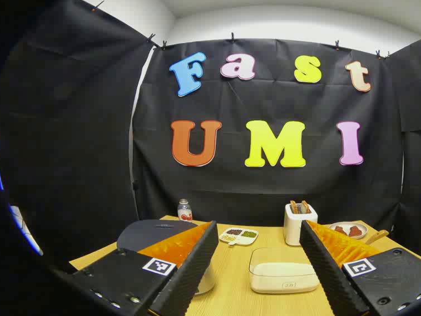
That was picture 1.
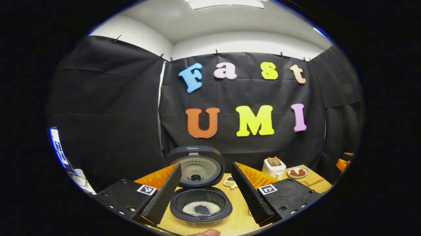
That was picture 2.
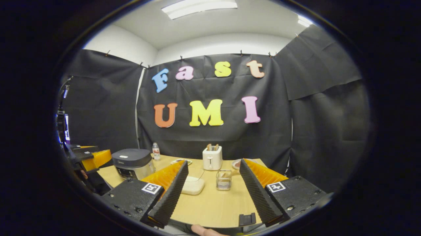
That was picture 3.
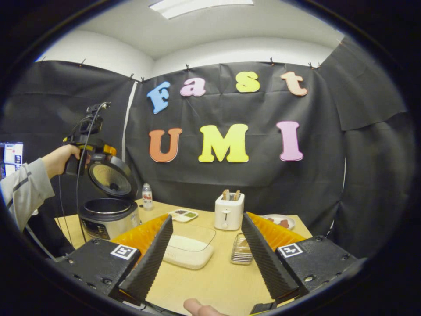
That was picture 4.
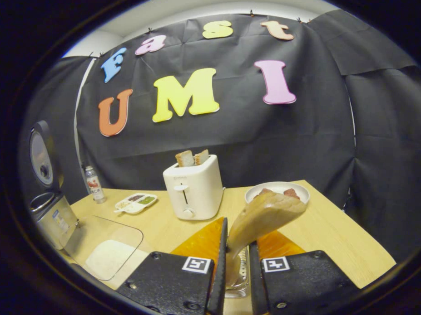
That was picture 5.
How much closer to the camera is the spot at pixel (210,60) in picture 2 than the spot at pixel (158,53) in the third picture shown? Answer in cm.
72.3 centimeters.
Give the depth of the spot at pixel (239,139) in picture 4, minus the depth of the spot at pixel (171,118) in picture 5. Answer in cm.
26.6 centimeters.
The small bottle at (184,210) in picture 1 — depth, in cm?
Around 77.4 centimeters.
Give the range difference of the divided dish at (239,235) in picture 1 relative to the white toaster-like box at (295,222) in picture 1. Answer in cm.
Around 17.1 centimeters.
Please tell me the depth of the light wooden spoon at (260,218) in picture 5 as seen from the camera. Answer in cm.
Around 7.2 centimeters.
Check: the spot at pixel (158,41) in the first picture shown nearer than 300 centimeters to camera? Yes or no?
Yes.
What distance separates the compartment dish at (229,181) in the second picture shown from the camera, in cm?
Around 60.2 centimeters.
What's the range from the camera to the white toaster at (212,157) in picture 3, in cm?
Around 66.4 centimeters.
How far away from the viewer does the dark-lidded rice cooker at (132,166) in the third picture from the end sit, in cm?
Around 35.6 centimeters.
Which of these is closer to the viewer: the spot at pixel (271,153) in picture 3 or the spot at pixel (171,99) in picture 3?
The spot at pixel (271,153) in picture 3.
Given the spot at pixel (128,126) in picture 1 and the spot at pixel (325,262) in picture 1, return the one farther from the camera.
The spot at pixel (128,126) in picture 1.
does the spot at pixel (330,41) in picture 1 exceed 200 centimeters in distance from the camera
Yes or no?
No.
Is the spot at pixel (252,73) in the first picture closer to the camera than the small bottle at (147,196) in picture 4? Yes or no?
No.
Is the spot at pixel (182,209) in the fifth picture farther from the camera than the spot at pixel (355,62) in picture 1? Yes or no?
No.
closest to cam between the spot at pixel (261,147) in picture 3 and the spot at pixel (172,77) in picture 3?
The spot at pixel (261,147) in picture 3.
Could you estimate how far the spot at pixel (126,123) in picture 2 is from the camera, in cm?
Around 66.7 centimeters.
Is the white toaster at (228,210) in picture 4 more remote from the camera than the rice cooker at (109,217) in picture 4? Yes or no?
Yes.
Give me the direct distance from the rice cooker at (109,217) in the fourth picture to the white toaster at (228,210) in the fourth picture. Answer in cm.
Around 47.3 centimeters.
